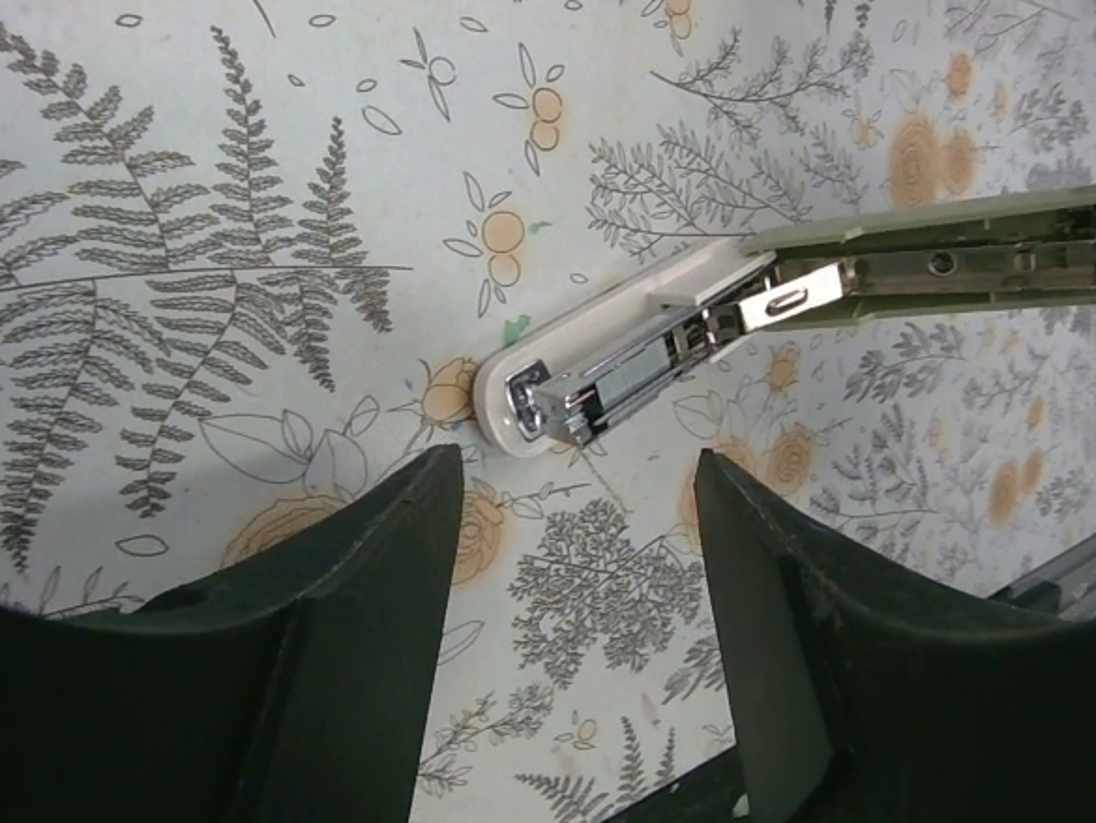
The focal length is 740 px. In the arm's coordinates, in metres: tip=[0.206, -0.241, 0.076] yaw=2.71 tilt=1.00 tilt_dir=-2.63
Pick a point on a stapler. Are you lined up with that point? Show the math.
Stapler: pixel (1072, 246)
Where the gripper would land, going straight down: (437, 428)
Error right in the picture: about 0.115 m
Error up in the picture: about 0.047 m
Picture right, in the arm's axes = (cos(yaw), sin(yaw)) = (cos(2.71), sin(2.71)) = (-0.908, 0.418)
Picture up, in the arm's axes = (-sin(yaw), cos(yaw)) = (-0.418, -0.908)
Move = error right * picture right + error up * picture up = 0.115 * (-0.908, 0.418) + 0.047 * (-0.418, -0.908) = (-0.124, 0.005) m
New position = tip + move = (0.206, -0.241) + (-0.124, 0.005) = (0.082, -0.236) m
Length of the move = sqrt((-0.124)^2 + 0.005^2) = 0.124 m
Lined up (within 0.02 m)? 0.124 >= 0.02, so no
